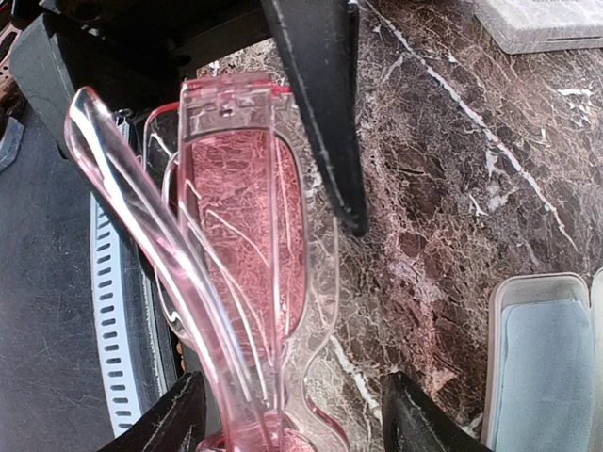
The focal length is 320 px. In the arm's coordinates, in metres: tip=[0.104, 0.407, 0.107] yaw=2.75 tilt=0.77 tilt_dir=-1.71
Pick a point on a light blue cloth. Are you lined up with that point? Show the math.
Light blue cloth: at (547, 353)
Going straight down, the gripper lands at: (293, 390)
Offset right in the image ~ 0.136 m
Offset up in the image ~ -0.010 m, after correcting for the viewing angle (in raw pixels, the point is above the landing spot)
Image right, in the arm's axes = (cos(yaw), sin(yaw)) = (cos(2.75), sin(2.75)) = (-0.924, 0.382)
Image up, in the arm's axes = (-sin(yaw), cos(yaw)) = (-0.382, -0.924)
Move = offset right * image right + offset up * image up = 0.136 * (-0.924, 0.382) + (-0.010) * (-0.382, -0.924) = (-0.122, 0.061) m
New position = tip + move = (0.104, 0.407) + (-0.122, 0.061) = (-0.018, 0.468) m
Distance to move = sqrt((-0.122)**2 + 0.061**2) = 0.136 m
Lined up (within 0.02 m)? 0.136 >= 0.02, so no
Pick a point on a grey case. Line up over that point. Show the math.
Grey case: at (522, 25)
Going straight down, the gripper lands at: (293, 390)
Offset right in the image ~ 0.170 m
Offset up in the image ~ 0.222 m
Image right, in the arm's axes = (cos(yaw), sin(yaw)) = (cos(2.75), sin(2.75)) = (-0.924, 0.382)
Image up, in the arm's axes = (-sin(yaw), cos(yaw)) = (-0.382, -0.924)
Move = offset right * image right + offset up * image up = 0.170 * (-0.924, 0.382) + 0.222 * (-0.382, -0.924) = (-0.242, -0.140) m
New position = tip + move = (0.104, 0.407) + (-0.242, -0.140) = (-0.138, 0.267) m
Distance to move = sqrt((-0.242)**2 + (-0.140)**2) = 0.280 m
Lined up before moving (within 0.02 m)? 0.280 >= 0.02, so no
